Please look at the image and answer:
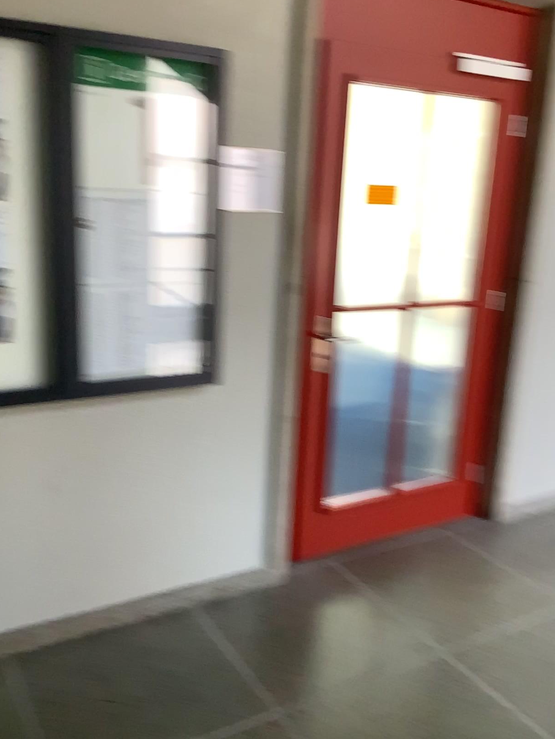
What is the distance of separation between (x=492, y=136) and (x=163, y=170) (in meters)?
1.65

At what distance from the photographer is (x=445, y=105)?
3.13m

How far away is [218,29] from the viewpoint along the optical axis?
241cm

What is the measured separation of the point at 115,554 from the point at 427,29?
2.34 metres

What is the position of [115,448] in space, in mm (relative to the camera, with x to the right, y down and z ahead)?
(-565, 275, 2548)

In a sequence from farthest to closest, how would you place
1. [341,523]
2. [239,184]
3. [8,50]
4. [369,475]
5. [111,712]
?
1. [369,475]
2. [341,523]
3. [239,184]
4. [111,712]
5. [8,50]

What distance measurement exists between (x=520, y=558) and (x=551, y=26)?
2357mm

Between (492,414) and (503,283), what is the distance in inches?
26.0

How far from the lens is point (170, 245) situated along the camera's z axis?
8.15ft

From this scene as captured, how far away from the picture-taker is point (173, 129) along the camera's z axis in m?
2.36

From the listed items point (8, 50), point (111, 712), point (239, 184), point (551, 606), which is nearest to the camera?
point (8, 50)

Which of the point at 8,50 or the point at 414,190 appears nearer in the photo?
the point at 8,50

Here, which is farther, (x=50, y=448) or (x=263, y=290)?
(x=263, y=290)

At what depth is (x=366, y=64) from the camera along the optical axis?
2700mm

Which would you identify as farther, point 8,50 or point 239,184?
point 239,184

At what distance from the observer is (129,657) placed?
8.15 feet

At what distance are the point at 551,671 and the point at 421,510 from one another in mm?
1041

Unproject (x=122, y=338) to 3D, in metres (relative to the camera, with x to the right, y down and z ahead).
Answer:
(-0.52, -0.10, 2.46)

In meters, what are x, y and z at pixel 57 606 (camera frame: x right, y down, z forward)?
(-0.77, 0.83, 2.58)

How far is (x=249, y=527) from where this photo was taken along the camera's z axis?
9.72 ft

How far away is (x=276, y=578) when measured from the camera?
3.01 meters

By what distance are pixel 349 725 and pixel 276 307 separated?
1.46 m

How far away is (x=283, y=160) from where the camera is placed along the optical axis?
8.71 feet
